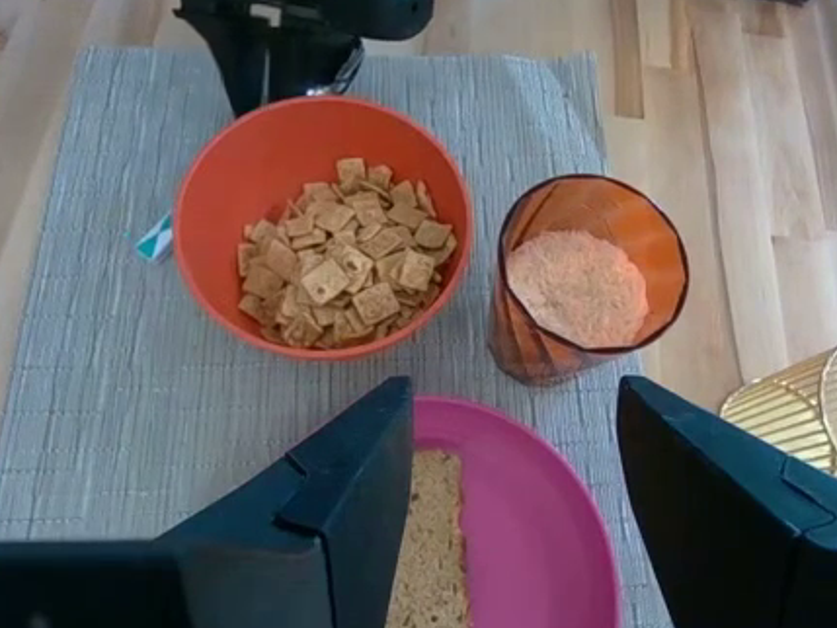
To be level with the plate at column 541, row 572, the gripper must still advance 17 centimeters.
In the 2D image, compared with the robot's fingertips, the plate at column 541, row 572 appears lower.
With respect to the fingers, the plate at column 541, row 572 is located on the right.
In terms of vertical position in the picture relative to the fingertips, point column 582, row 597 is further down.
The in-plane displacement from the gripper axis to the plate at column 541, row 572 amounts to 3 centimeters right and 19 centimeters down.
